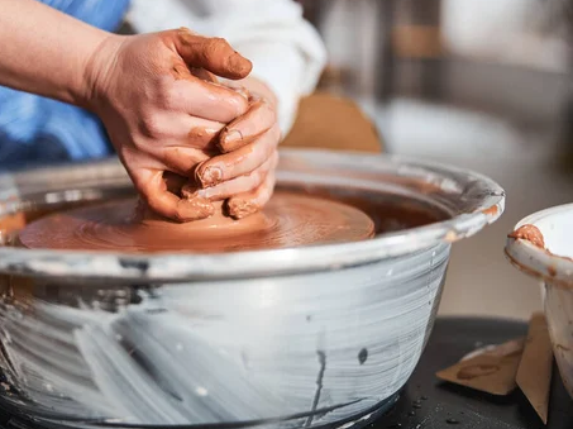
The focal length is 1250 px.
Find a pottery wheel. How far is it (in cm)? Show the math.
Location: (201, 234)
Edges: (19, 234), (373, 224)
Apparent size = √((373 - 19)² + (234 - 224)²) = 354 px
Real size ≈ 26.5 cm
Distance = focal length × real size / apparent size = 1250 × 26.5 / 354 = 93.6 cm
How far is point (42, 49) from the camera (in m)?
0.93
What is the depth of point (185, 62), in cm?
88.7
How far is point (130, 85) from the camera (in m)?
0.90
